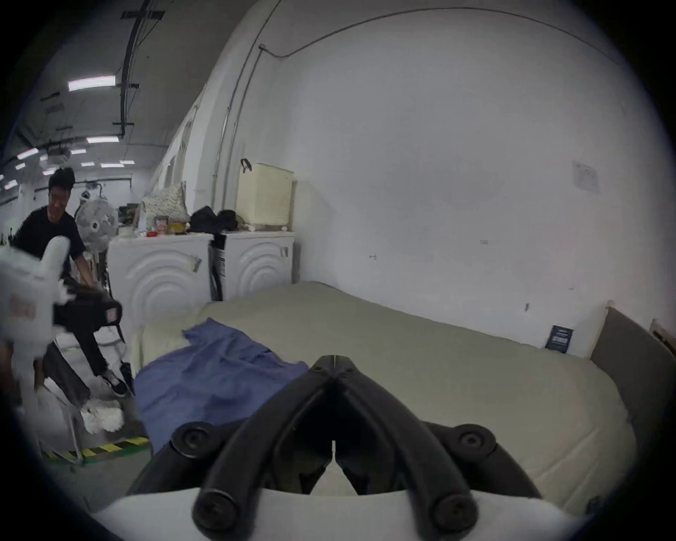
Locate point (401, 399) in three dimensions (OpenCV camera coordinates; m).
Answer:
(0.168, 0.341, 0.446)

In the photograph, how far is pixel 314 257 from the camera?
1.540 m

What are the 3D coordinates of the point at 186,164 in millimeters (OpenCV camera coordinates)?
(-1697, -1191, 1609)

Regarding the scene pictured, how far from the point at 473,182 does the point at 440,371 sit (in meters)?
0.939

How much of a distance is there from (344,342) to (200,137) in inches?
87.41

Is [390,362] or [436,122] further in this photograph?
[436,122]

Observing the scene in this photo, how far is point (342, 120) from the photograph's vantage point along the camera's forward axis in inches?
48.65

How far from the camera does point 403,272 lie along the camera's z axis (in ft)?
3.766

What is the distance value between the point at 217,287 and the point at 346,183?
3.560ft

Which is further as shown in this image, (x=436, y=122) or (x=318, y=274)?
(x=318, y=274)

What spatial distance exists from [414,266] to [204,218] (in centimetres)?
127.6

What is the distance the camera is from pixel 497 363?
58.0cm

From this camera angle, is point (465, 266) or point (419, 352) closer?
point (419, 352)

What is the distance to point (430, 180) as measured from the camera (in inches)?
38.60

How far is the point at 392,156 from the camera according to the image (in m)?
1.085

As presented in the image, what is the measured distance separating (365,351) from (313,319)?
300 millimetres

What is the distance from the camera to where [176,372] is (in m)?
0.392

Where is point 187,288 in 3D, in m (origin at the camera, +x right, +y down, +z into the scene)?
(-0.783, 0.090, 0.850)

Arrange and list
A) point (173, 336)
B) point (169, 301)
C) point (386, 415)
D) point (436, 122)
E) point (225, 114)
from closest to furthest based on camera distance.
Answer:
point (386, 415) → point (173, 336) → point (169, 301) → point (436, 122) → point (225, 114)

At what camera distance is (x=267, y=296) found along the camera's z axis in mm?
1090

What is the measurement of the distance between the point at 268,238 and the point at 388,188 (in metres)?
0.827

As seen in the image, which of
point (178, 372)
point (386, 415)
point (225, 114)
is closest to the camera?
point (386, 415)

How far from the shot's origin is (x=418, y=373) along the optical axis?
0.556m
